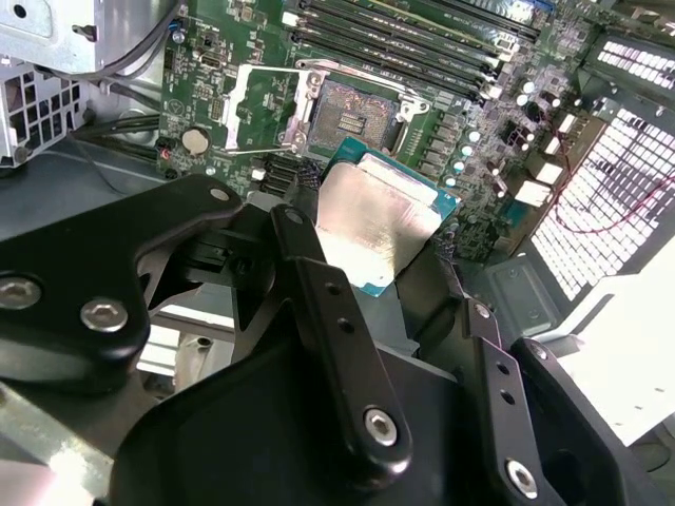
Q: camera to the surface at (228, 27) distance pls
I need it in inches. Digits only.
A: 11.2
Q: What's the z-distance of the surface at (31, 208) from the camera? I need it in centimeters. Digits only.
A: 27.4
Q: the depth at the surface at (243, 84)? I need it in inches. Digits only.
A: 10.3
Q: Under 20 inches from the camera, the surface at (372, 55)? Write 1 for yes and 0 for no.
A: 1
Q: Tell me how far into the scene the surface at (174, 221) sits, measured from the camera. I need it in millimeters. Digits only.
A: 88
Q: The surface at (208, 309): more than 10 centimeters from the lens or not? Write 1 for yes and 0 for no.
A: 1
